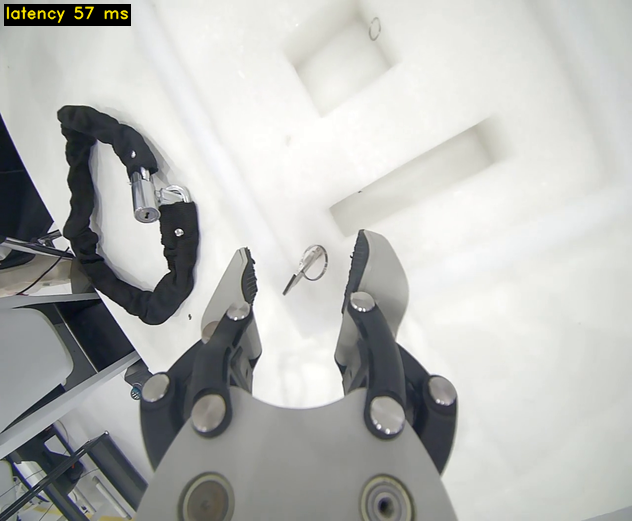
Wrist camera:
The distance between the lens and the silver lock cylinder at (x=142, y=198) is 19.4 centimeters.
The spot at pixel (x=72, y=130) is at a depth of 22.3 centimeters.
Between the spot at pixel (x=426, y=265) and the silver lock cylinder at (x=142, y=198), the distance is 22.2 centimeters.
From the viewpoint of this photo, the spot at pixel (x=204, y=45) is 14.3 centimeters away.
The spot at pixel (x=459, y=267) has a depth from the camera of 13.1 centimeters.
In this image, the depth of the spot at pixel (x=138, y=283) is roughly 27.4 centimeters.
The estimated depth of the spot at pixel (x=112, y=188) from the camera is 25.0 centimeters.
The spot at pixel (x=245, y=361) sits 8.0 centimeters from the camera.
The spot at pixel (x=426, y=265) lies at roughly 13.6 centimeters from the camera.
